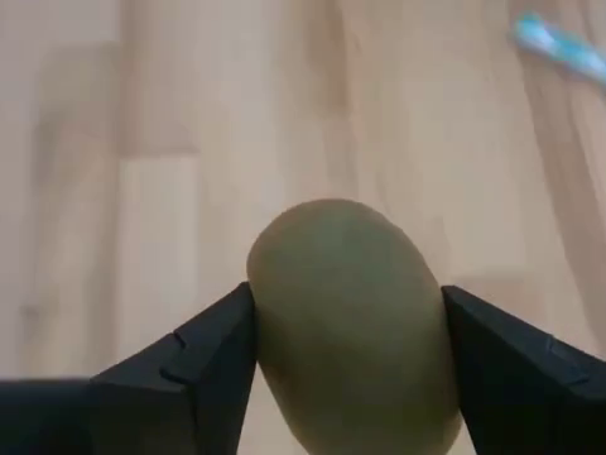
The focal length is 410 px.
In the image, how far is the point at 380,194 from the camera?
0.762 feet

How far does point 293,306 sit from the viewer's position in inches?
3.51

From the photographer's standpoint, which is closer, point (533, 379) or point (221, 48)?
point (533, 379)

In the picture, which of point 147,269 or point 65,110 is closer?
point 147,269

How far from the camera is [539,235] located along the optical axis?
0.225 metres

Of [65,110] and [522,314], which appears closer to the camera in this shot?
[522,314]

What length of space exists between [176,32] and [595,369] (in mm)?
275

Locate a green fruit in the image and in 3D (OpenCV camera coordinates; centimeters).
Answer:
(347, 315), at (0.9, 1.8, 8.6)

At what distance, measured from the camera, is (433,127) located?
0.242m

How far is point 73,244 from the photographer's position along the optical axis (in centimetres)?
22.8

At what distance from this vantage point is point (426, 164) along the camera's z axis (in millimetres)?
236

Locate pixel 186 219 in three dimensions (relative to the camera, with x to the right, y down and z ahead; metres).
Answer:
(-0.065, -0.005, 0.230)

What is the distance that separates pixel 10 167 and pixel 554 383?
0.279 meters

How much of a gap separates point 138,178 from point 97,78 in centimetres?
7.1

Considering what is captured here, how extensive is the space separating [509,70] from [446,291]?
212mm

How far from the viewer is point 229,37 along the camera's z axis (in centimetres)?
25.8

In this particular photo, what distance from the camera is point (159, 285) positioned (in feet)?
0.728

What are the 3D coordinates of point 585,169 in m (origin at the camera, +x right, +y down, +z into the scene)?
(0.167, -0.034, 0.234)
